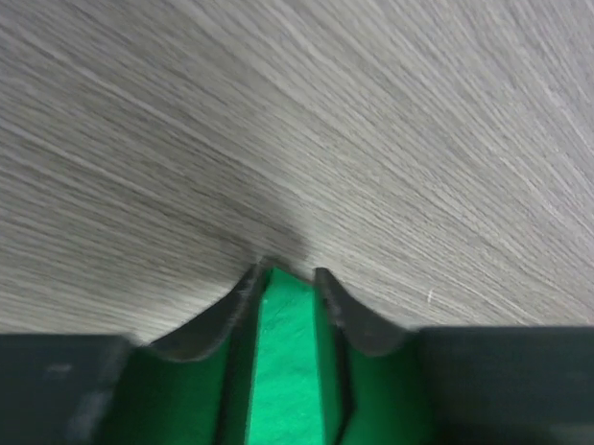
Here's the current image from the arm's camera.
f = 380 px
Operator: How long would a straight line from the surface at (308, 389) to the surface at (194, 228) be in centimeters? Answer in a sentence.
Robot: That's roughly 10.9 cm.
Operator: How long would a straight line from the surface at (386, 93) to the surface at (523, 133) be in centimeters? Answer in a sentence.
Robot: That's roughly 8.6 cm.
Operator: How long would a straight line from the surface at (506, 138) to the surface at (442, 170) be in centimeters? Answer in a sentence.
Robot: That's roughly 3.9 cm.
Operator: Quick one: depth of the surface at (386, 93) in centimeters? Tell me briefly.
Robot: Looks like 14.7 cm.
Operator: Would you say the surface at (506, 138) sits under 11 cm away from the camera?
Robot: no
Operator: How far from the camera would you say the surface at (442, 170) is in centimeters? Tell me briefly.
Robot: Somewhere near 17.4 cm.
